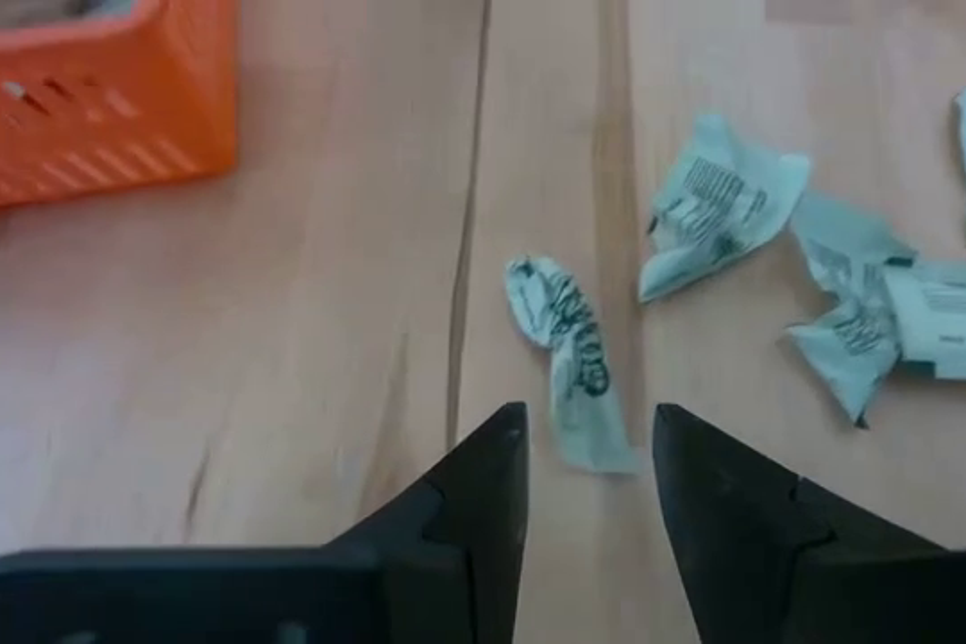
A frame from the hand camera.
The end effector points straight at the pale green packet @ (727,197) after shifting 4cm right and 4cm up.
Getting the TCP in line with the basket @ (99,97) takes 10cm left and 6cm up.
Along the gripper's pointing direction, the basket lies ahead of the fingertips by 3cm.
